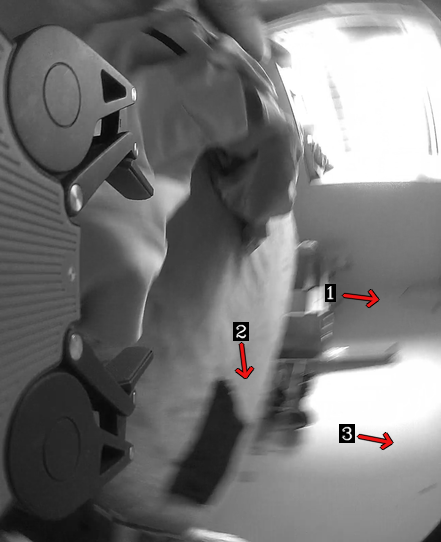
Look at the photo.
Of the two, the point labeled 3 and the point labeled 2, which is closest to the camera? the point labeled 2
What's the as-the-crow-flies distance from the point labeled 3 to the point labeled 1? around 153.8 cm
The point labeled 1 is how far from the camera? around 223.0 cm
